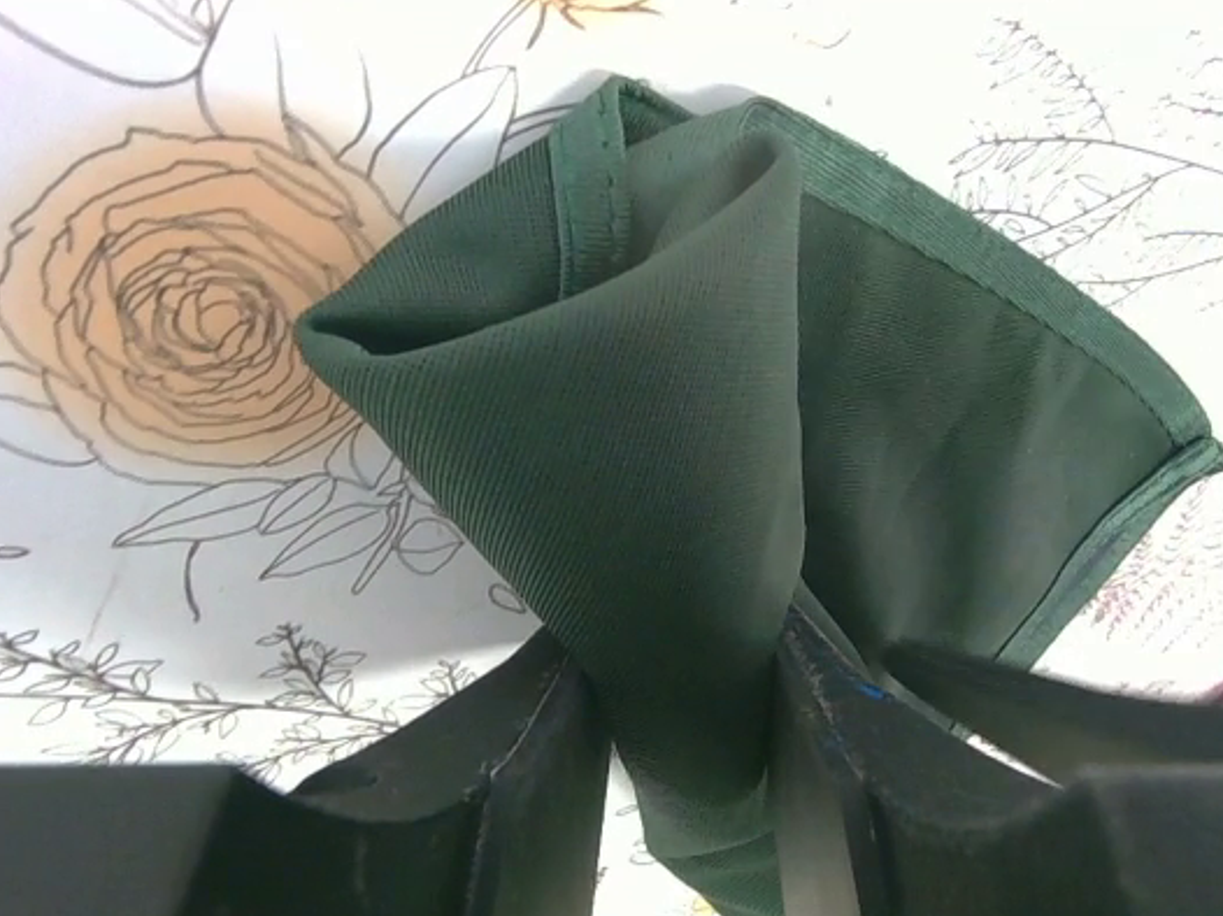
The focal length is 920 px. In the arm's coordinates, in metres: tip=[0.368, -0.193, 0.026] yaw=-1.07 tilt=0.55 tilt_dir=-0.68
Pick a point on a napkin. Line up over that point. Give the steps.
Napkin: at (735, 335)
Where the gripper would land: (684, 613)
Gap right in the image: about 0.000 m
Gap up in the image: about 0.056 m
Image right, in the arm's axes = (cos(yaw), sin(yaw)) = (cos(-1.07), sin(-1.07)) = (0.480, -0.877)
Image up, in the arm's axes = (-sin(yaw), cos(yaw)) = (0.877, 0.480)
Move = gap right * image right + gap up * image up = 0.000 * (0.480, -0.877) + 0.056 * (0.877, 0.480) = (0.049, 0.027) m
New position = tip + move = (0.368, -0.193) + (0.049, 0.027) = (0.417, -0.166) m
Distance to move = sqrt(0.049^2 + 0.027^2) = 0.056 m
Lined up before the move (within 0.02 m)? 0.056 >= 0.02, so no
